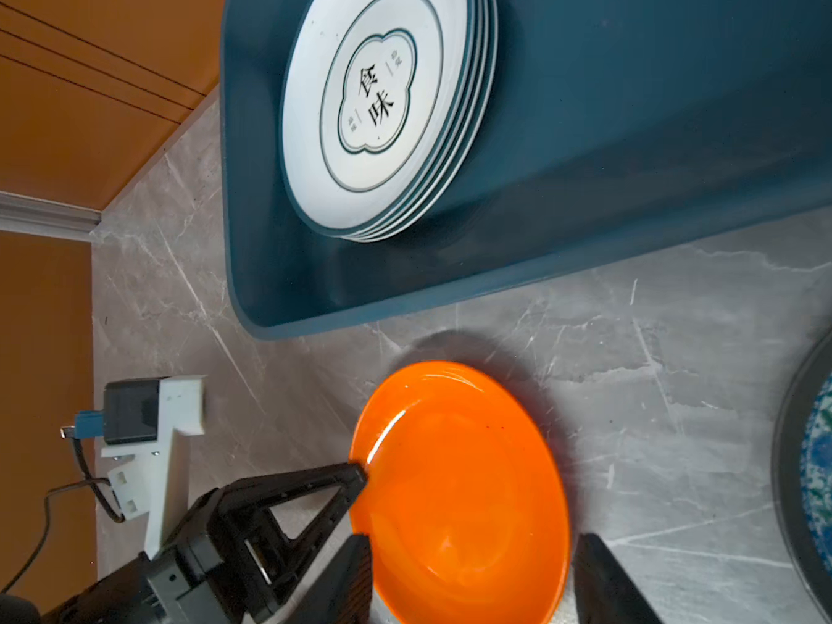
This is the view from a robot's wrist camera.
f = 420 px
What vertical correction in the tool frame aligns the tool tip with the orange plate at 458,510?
0.116 meters down.
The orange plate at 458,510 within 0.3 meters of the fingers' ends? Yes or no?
Yes.
